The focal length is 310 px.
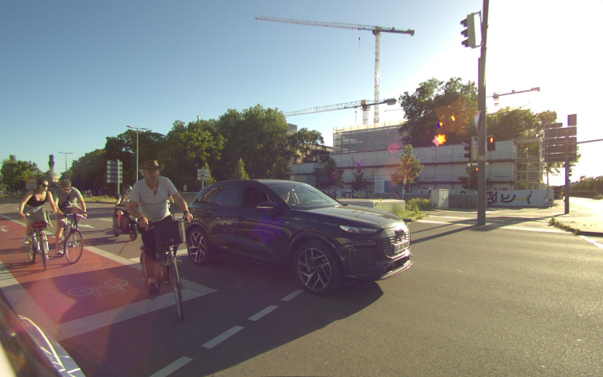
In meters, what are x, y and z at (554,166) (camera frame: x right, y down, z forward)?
(45.72, -3.57, 55.51)

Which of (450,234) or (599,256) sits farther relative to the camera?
(450,234)

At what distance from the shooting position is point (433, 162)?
47.3 m

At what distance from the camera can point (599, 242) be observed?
25.3 feet

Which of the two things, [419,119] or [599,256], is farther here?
[419,119]

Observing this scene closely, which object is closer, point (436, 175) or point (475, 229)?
point (475, 229)

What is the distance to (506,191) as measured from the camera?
40836 millimetres

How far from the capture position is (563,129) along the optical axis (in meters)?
24.3

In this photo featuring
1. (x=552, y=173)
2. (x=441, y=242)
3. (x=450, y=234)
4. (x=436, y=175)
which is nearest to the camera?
(x=441, y=242)

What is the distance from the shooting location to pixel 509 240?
830 cm

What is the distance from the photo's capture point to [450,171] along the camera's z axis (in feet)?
154

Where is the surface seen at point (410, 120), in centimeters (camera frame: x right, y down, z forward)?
(2131, -1233, 5900)

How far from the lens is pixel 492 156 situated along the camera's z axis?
1703 inches

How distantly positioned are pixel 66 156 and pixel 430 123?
65816 mm

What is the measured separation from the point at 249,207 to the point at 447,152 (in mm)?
48477

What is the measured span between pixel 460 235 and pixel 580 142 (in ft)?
72.7

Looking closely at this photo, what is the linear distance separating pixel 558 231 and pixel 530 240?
2668mm

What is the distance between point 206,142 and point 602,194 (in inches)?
3474

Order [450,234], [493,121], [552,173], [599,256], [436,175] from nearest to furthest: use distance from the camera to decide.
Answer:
[599,256] < [450,234] < [436,175] < [493,121] < [552,173]

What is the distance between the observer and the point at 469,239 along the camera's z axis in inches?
334

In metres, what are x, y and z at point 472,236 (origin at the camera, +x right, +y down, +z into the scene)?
(5.08, 1.37, 9.04)

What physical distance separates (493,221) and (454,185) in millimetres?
37063

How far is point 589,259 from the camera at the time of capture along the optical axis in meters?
6.04
